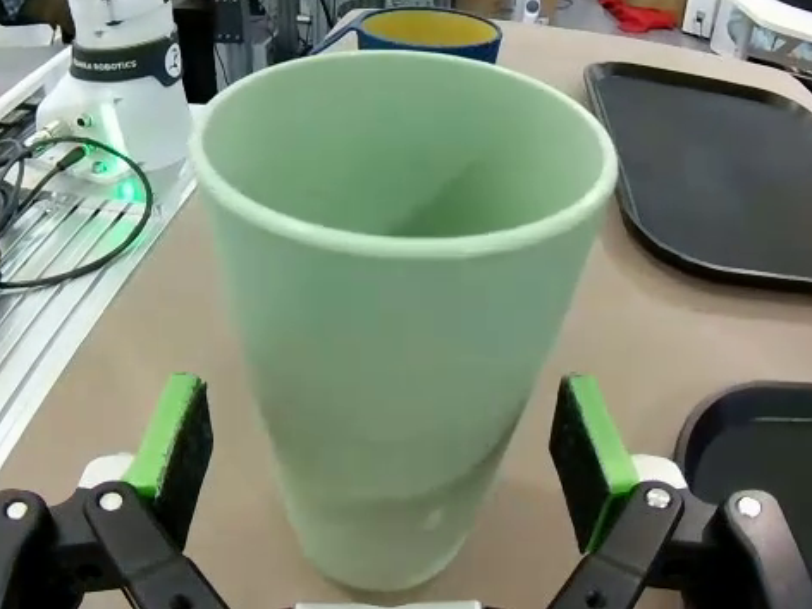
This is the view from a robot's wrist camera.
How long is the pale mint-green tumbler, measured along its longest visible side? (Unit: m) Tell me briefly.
Somewhere around 0.120 metres.
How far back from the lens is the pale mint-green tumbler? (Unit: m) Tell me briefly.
Around 0.098 metres.
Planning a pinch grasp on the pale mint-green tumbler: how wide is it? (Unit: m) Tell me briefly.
Maybe 0.073 metres.
